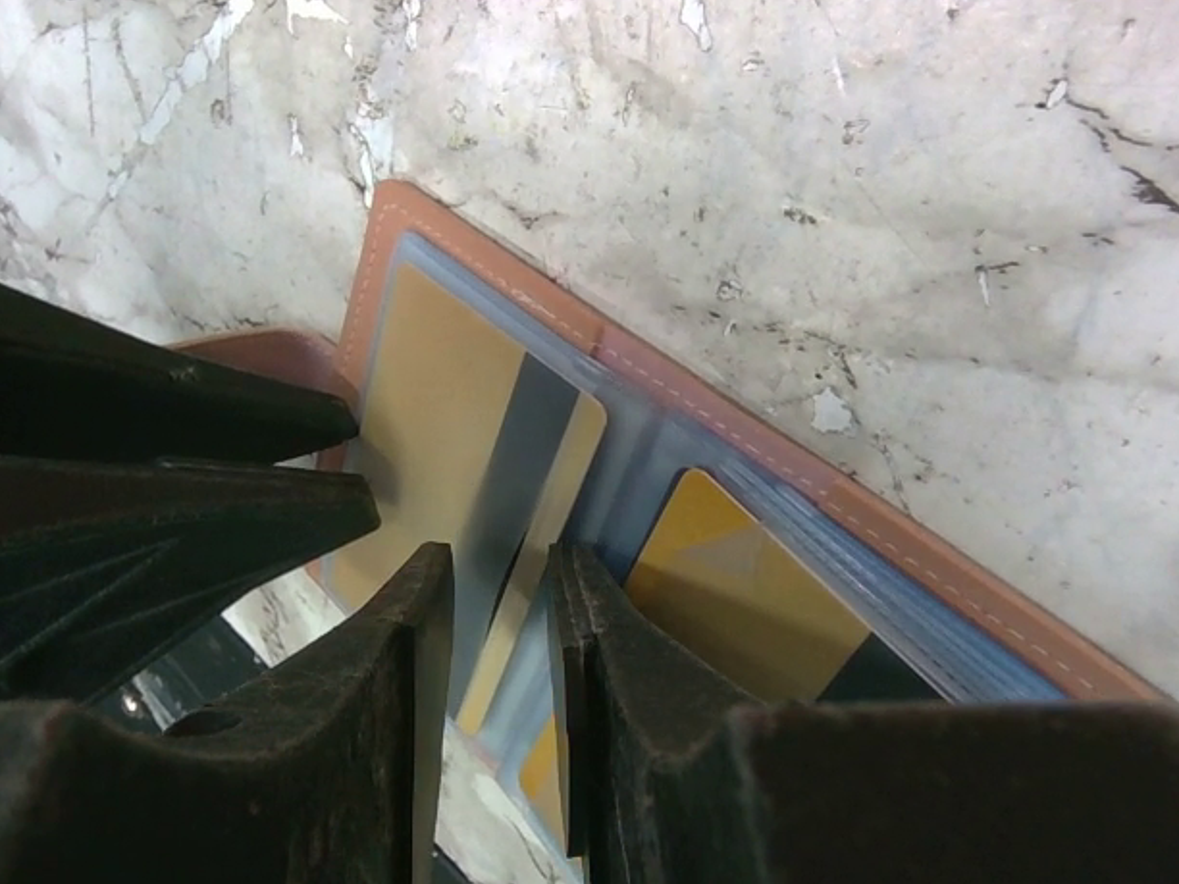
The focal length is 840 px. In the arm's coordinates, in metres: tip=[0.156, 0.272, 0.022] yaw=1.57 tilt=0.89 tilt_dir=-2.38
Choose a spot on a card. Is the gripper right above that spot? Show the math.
Card: at (471, 453)
Going straight down, the gripper lands at: (527, 550)
Gap right in the image ≈ -0.013 m
Gap up in the image ≈ 0.016 m
Image right, in the arm's axes = (cos(yaw), sin(yaw)) = (cos(1.57), sin(1.57)) = (0.001, 1.000)
Image up, in the arm's axes = (-sin(yaw), cos(yaw)) = (-1.000, 0.001)
Move = gap right × image right + gap up × image up = -0.013 × (0.001, 1.000) + 0.016 × (-1.000, 0.001) = (-0.016, -0.013) m
Target = tip + move = (0.156, 0.272) + (-0.016, -0.013) = (0.140, 0.259) m
Distance to move = √((-0.016)² + (-0.013)²) = 0.021 m
Lined up (within 0.02 m)? 0.021 ≥ 0.02, so no
